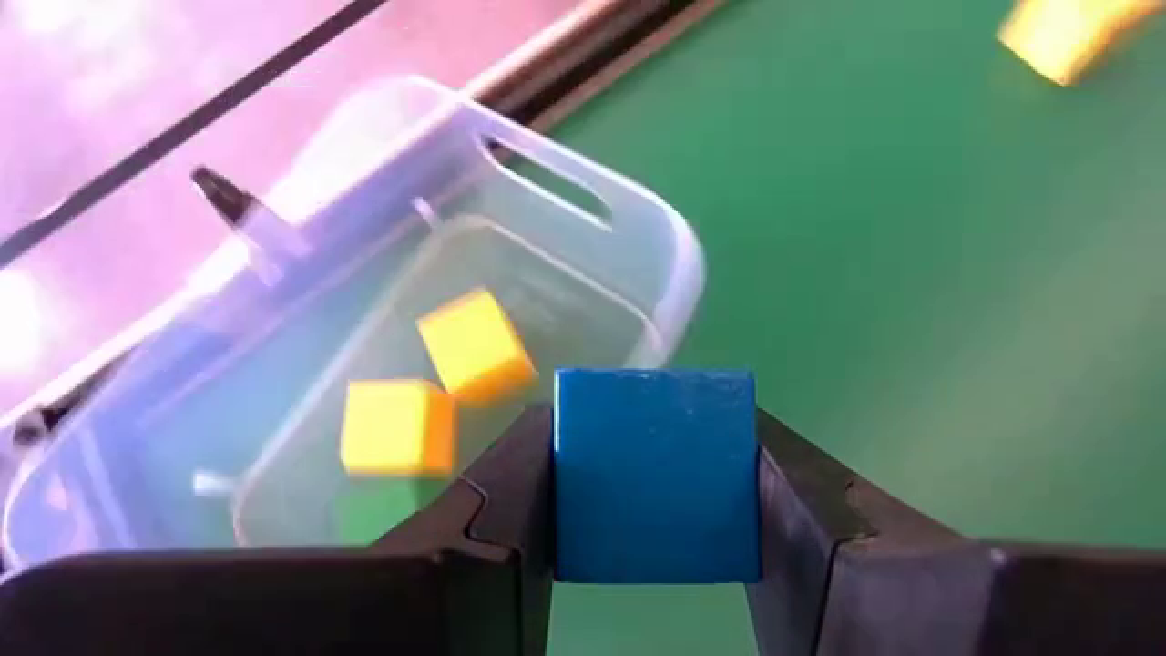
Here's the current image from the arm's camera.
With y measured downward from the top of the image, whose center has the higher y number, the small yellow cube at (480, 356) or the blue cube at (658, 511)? The blue cube
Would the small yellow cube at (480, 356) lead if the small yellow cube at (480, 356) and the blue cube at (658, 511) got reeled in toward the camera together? No
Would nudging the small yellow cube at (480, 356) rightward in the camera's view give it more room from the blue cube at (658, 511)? No
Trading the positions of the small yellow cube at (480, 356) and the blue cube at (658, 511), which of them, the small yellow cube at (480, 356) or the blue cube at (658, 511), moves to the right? The small yellow cube
